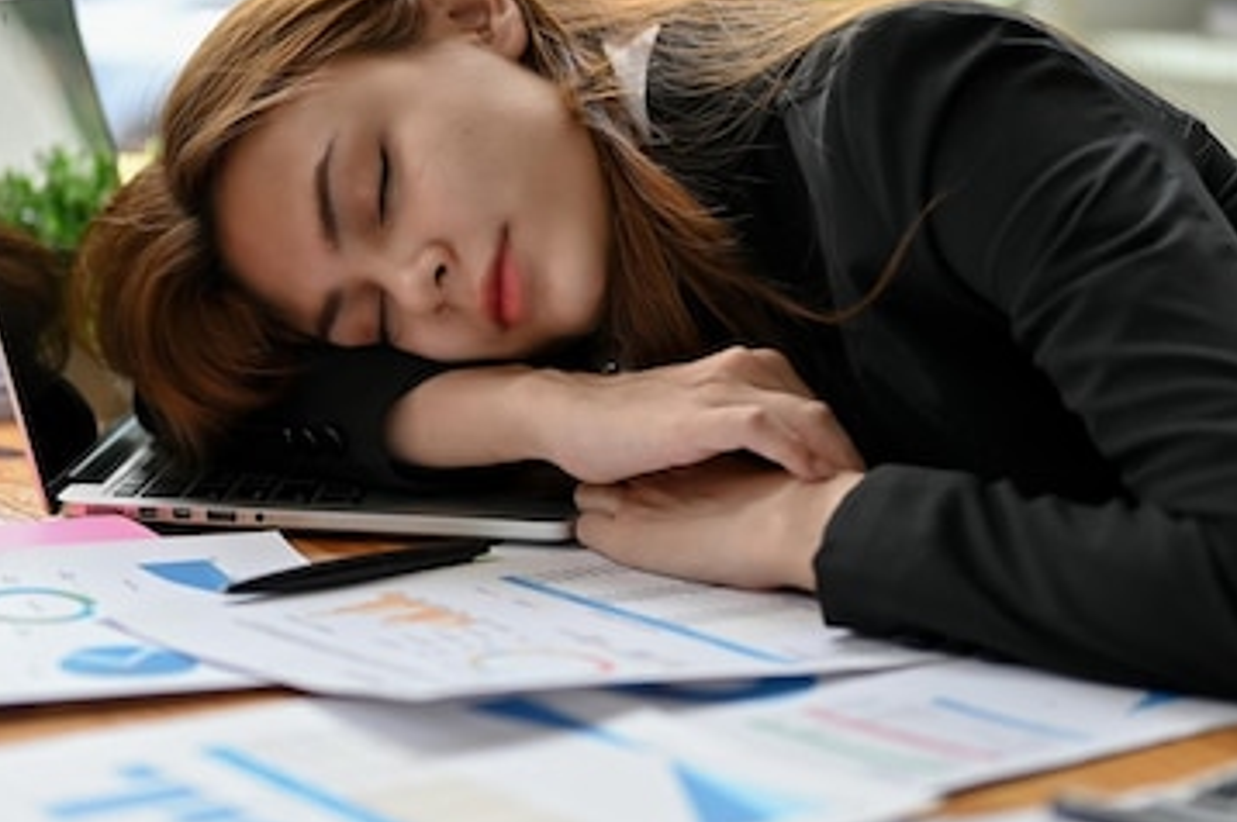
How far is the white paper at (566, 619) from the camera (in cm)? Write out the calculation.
Edge pixels: (114, 614), (920, 656)
Physical span across the line of sight ≈ 31.5 cm
Span in the image = √((920 − 114)² + (656 − 614)²) = 807 px
Focal length ≈ 2540 px
Depth = focal length × physical span ÷ span in the image = 2540 × 31.5 ÷ 807 = 99.1 cm
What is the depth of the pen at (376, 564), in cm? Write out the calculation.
Edge pixels: (225, 593), (490, 547)
Physical span across the line of sight ≈ 11.6 cm
Span in the image = √((490 − 225)² + (593 − 547)²) = 269 px
Depth = focal length × physical span ÷ span in the image = 2540 × 11.6 ÷ 269 = 109.5 cm
